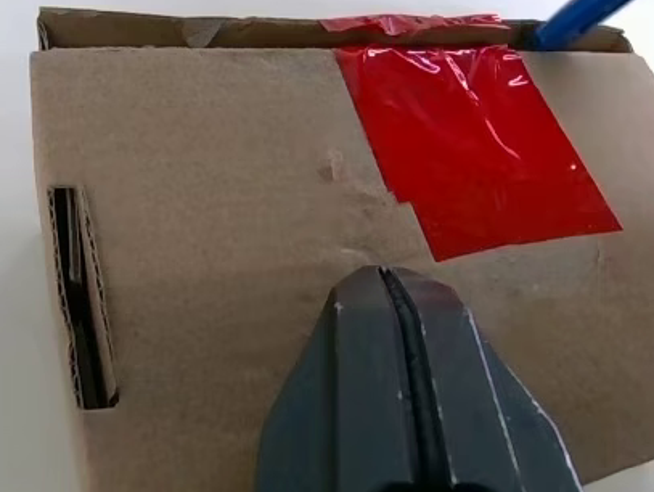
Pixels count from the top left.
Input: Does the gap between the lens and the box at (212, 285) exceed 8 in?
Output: Nope.
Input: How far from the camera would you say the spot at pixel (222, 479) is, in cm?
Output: 8.4 cm.
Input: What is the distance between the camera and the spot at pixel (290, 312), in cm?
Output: 9.8 cm.
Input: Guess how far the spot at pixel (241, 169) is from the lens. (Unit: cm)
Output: 10.7 cm.
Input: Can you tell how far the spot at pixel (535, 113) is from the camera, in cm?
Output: 13.3 cm.
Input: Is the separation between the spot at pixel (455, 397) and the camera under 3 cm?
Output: Nope.
